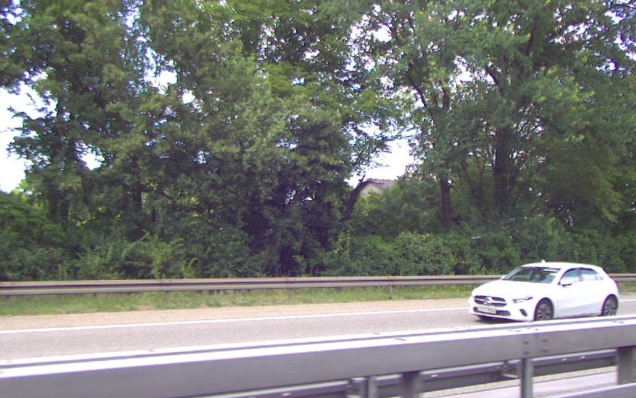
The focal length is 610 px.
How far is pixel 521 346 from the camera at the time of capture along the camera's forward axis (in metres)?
3.69

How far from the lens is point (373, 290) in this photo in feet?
66.3

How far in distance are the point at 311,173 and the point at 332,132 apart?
5.29 ft

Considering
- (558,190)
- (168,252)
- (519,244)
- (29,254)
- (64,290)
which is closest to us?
(64,290)

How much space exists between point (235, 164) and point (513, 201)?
2162cm

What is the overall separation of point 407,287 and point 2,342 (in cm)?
1440

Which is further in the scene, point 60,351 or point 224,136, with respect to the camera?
point 224,136

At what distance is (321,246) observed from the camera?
2255cm

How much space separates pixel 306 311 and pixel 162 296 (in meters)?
4.20

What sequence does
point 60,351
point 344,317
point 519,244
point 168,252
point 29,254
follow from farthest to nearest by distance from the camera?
point 519,244 > point 168,252 > point 29,254 > point 344,317 > point 60,351

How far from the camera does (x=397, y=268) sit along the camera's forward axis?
24092mm

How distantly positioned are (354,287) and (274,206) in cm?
390

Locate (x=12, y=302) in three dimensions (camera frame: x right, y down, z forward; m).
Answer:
(-7.40, 2.38, 14.22)

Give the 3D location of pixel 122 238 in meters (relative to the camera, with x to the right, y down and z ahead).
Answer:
(-6.79, 1.33, 20.75)

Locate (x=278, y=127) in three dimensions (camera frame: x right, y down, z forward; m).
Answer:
(-1.29, -2.18, 19.70)

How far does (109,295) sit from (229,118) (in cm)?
721

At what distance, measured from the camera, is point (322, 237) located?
2400cm

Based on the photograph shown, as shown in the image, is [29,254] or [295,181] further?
[295,181]

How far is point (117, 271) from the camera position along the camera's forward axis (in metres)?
18.6

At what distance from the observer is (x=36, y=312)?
546 inches

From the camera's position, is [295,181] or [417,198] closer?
[295,181]

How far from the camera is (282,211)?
21.6 metres

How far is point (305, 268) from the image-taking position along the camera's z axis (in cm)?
2290
